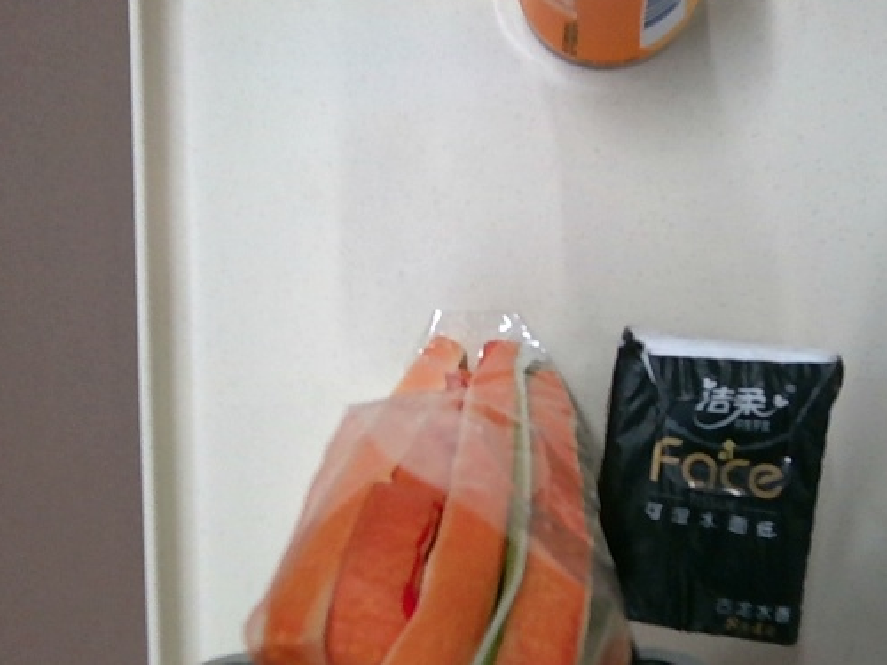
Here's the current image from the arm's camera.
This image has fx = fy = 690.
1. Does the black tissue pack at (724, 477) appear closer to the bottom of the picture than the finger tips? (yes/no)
no
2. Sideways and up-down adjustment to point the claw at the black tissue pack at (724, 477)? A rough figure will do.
right by 6 cm, then up by 3 cm
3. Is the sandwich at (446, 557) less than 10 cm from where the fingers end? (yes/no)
yes
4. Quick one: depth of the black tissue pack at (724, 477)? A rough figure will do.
about 16 cm
